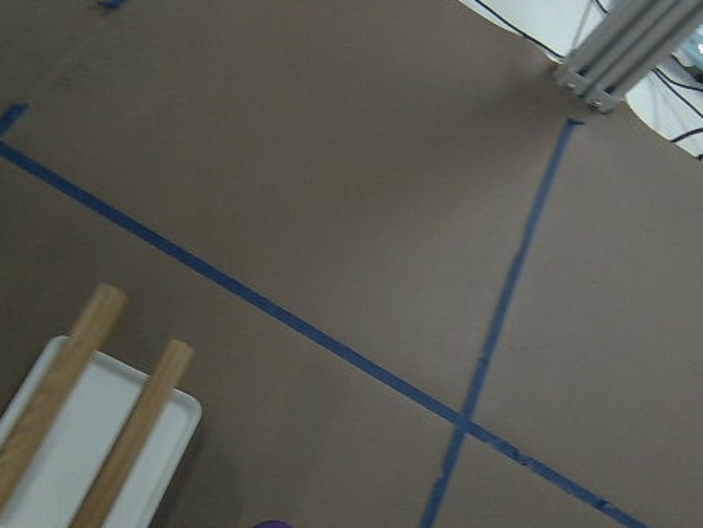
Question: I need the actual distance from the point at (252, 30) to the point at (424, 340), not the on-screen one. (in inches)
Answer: Roughly 12.1 inches.

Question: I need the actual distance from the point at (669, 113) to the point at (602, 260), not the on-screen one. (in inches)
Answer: Roughly 15.1 inches.

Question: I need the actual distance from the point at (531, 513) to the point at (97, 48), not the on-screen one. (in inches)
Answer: Roughly 19.4 inches.

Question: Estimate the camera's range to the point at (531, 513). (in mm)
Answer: Roughly 515 millimetres.

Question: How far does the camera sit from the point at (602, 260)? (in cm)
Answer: Roughly 64.1 centimetres.

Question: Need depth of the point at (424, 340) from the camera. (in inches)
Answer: Roughly 21.4 inches.

